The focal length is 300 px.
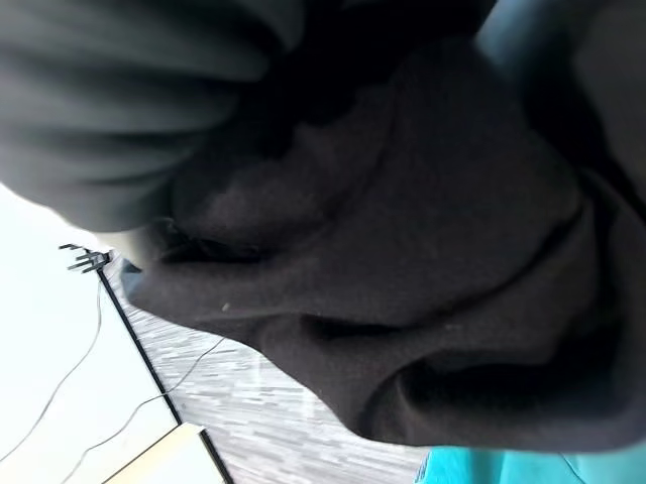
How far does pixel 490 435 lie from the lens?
2.45 inches

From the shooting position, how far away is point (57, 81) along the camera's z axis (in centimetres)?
4.3

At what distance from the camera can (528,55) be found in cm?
6.2

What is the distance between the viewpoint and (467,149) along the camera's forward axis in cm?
5.7

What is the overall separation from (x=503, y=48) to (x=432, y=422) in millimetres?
80

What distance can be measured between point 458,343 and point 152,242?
0.074m

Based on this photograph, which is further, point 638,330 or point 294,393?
point 294,393

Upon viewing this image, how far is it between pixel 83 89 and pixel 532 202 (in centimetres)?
7.5

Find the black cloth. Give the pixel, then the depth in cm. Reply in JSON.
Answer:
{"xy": [403, 281], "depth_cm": 6.0}

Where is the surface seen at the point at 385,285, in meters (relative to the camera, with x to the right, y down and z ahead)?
(0.014, 0.006, 0.060)

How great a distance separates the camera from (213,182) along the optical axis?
0.212 ft

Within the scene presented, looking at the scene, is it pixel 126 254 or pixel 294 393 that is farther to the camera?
pixel 294 393

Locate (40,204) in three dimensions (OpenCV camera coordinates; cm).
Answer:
(-5.7, -1.0, 6.4)

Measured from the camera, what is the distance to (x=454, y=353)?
0.211 ft

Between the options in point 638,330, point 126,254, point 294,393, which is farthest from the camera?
point 294,393

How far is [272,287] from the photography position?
0.209 ft

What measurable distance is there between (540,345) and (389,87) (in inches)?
2.31

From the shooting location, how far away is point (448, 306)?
6.0cm
